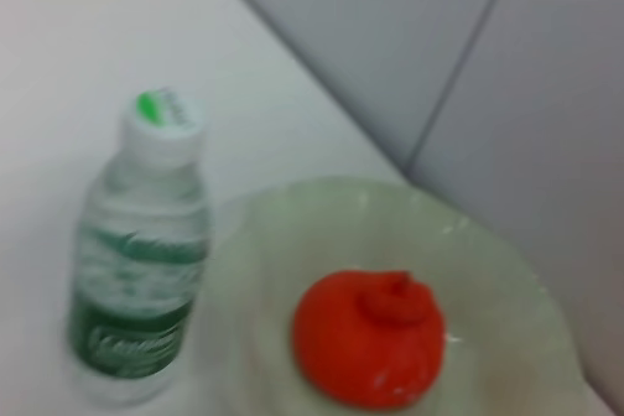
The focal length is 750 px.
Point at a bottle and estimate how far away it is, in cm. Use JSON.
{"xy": [136, 249], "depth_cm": 31.6}
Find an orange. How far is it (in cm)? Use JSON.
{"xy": [369, 339], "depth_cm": 40.4}
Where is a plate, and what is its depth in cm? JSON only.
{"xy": [518, 311], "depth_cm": 46.2}
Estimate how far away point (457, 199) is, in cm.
56.7
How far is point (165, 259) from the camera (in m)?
0.32
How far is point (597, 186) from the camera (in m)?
0.47
